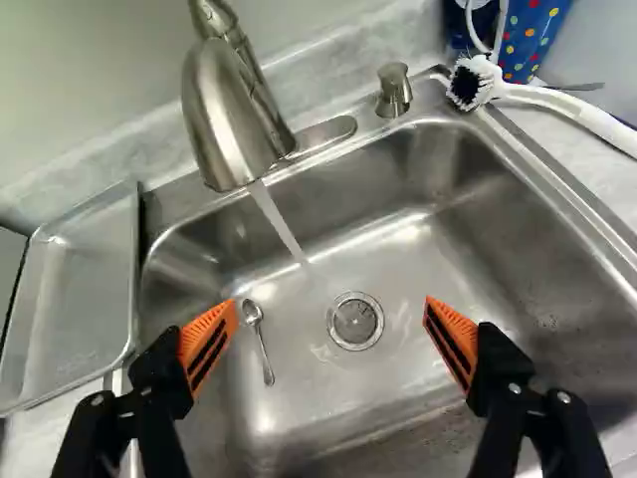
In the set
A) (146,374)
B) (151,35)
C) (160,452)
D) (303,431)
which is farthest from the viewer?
(303,431)

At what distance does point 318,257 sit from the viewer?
51.0cm

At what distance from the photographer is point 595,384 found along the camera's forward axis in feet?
0.87

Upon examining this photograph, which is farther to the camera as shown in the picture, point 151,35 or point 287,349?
point 287,349

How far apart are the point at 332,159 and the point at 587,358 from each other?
0.42 metres

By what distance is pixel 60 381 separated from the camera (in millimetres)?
291

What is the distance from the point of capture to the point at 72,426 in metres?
0.09

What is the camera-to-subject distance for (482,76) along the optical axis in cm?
30.0

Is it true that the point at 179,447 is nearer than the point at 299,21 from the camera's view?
Yes

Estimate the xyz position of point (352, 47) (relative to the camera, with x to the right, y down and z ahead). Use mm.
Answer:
(37, -313, 364)

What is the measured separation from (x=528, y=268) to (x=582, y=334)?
0.10m

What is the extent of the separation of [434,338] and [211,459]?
0.36 meters

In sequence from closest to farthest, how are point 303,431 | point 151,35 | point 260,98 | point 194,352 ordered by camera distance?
point 194,352 → point 260,98 → point 151,35 → point 303,431

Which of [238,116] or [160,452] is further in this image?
[238,116]

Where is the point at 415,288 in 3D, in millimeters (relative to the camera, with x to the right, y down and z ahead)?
(166, 76, 453)

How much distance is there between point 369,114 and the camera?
1.266ft

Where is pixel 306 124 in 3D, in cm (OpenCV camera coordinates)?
(-3.9, -21.2, 40.5)

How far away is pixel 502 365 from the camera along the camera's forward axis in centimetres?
10.8

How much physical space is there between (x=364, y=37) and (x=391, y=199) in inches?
10.30

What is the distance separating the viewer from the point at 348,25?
346 millimetres

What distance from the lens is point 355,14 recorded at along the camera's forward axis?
0.35m

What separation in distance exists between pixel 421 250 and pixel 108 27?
0.57m

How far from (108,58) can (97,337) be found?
372mm
